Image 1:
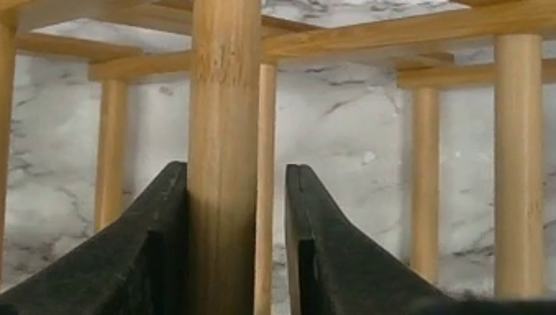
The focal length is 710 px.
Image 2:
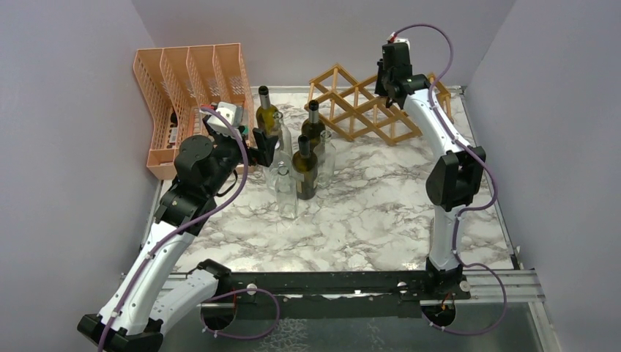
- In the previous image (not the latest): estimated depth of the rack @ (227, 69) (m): 0.126
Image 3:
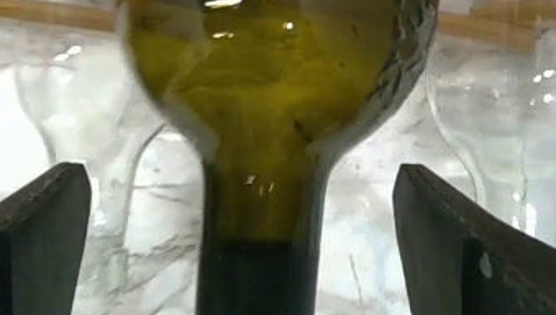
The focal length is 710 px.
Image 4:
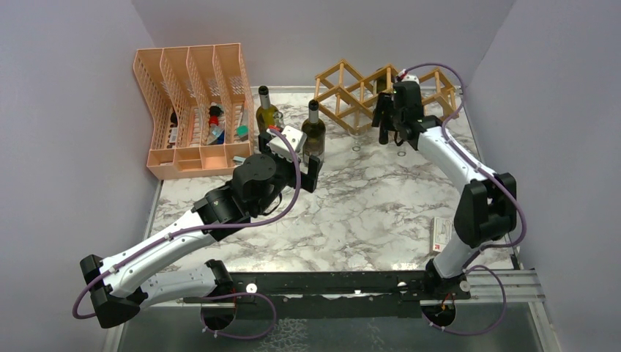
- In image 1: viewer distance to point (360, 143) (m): 0.357
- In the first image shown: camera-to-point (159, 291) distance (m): 0.100
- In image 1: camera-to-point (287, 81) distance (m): 0.358
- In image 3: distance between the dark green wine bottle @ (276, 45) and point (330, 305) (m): 0.198
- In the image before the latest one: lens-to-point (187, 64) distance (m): 0.144
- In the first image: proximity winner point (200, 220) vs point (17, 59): point (200, 220)
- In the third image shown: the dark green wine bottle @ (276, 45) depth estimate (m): 0.139
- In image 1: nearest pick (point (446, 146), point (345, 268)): point (345, 268)
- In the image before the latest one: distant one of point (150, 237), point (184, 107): point (150, 237)
